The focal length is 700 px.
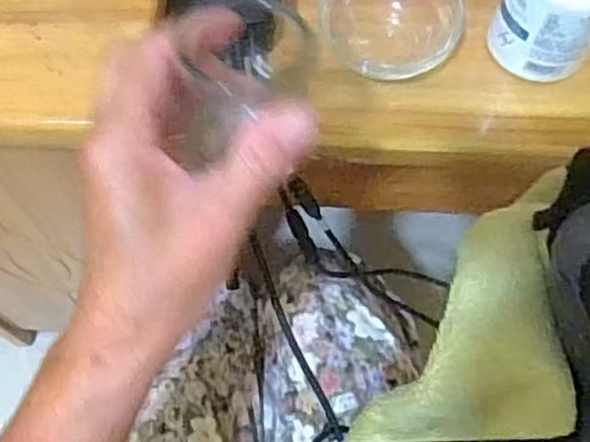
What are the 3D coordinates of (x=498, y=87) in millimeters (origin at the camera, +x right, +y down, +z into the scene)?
(127, -87, 459)

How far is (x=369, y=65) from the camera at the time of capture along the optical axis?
0.46m

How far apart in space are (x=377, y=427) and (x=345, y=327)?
26.0 centimetres

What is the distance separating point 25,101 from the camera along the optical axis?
0.34 m

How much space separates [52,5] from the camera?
0.35 meters

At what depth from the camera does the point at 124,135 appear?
0.26 metres

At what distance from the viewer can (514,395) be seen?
0.28 m

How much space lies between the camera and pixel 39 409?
0.888 feet

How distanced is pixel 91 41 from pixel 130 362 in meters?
0.17

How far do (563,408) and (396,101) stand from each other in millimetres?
234

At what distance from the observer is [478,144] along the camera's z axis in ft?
1.51

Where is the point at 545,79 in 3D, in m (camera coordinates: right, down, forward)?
(0.153, -0.090, 0.451)

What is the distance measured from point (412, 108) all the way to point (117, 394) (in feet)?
0.92

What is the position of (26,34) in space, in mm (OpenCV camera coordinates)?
(-143, -99, 346)

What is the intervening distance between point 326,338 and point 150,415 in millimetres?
149

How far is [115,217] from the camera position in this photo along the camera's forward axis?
0.836 feet

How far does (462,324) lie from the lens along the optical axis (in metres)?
0.28
